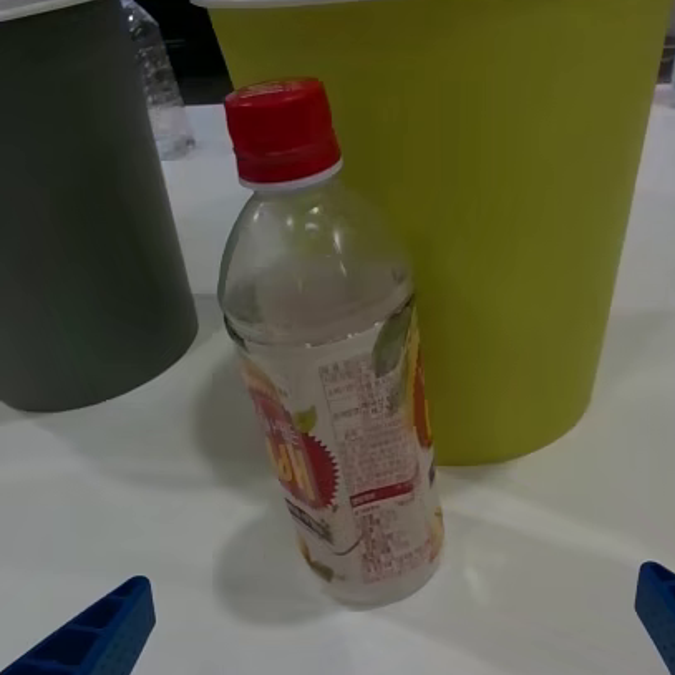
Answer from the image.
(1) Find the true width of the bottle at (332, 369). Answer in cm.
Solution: 6.4
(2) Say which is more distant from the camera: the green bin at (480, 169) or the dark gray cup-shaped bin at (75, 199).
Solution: dark gray cup-shaped bin
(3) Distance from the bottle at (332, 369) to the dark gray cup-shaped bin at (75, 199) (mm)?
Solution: 248
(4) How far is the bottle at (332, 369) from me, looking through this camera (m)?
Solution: 0.212
